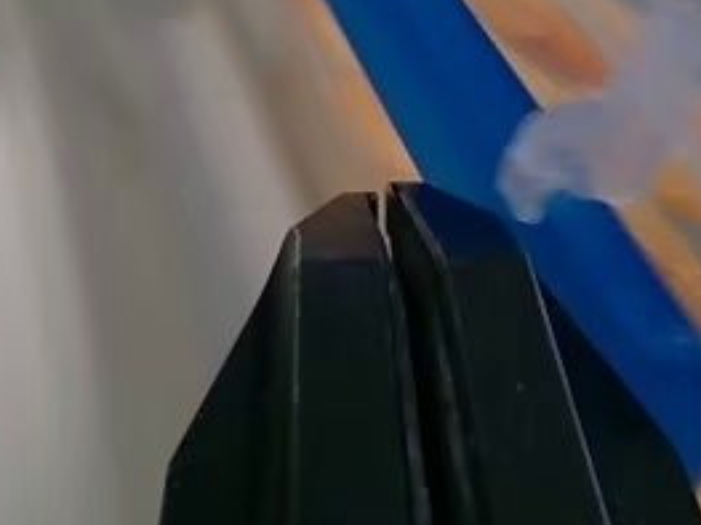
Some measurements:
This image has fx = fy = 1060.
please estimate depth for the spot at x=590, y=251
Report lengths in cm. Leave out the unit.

8.6

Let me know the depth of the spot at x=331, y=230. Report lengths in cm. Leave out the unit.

8.6

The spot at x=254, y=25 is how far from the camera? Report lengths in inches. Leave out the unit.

8.9

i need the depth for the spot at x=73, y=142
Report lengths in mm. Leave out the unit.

196

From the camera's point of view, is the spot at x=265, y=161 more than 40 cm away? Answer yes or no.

No

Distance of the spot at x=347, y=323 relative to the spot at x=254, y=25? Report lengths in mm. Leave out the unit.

165

